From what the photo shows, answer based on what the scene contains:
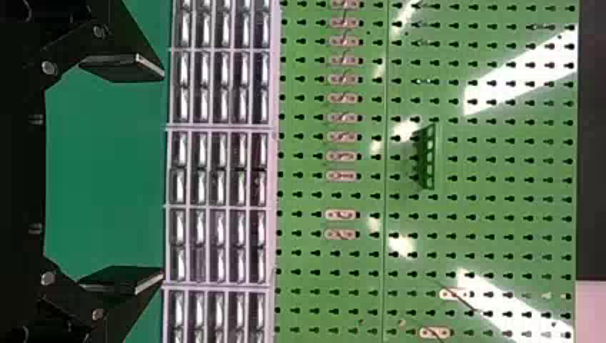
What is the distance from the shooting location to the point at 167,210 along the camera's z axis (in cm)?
64.1

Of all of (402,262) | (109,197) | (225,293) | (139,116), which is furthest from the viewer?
(402,262)

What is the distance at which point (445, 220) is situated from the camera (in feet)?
2.576

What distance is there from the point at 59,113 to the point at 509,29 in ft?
3.276

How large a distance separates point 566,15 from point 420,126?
479mm

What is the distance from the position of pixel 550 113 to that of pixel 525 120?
0.228 ft

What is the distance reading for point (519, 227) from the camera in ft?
2.563

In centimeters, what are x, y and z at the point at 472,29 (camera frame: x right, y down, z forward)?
(43.7, -37.8, 79.5)

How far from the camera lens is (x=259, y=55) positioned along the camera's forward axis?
0.651 meters

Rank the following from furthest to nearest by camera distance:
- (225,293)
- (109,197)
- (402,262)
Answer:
(402,262), (225,293), (109,197)

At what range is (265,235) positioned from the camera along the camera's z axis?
641mm

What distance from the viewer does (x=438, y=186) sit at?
72.5 cm

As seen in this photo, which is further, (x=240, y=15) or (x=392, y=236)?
(x=392, y=236)

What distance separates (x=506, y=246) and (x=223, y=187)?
71.5 cm

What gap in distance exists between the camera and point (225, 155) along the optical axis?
64.1 centimetres

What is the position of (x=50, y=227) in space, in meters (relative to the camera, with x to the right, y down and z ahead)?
(-0.303, 0.064, 0.365)

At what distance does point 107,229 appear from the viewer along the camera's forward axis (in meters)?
0.470

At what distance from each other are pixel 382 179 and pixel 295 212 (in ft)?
0.786

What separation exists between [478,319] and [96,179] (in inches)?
35.07

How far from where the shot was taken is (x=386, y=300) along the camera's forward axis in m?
0.783

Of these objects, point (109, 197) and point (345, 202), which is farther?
point (345, 202)

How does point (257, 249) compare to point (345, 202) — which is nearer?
point (257, 249)

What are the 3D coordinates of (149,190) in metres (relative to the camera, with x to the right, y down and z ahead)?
(-0.296, 0.031, 0.588)
